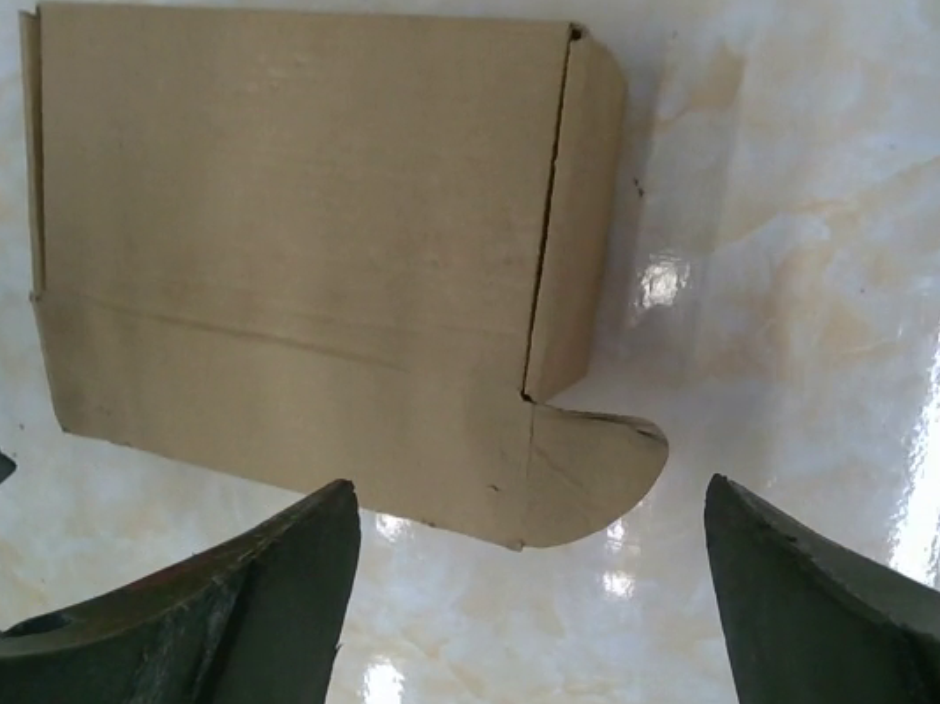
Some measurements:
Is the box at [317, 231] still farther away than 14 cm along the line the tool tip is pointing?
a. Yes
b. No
b. No
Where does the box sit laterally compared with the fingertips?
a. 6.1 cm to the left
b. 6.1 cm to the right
a. 6.1 cm to the left
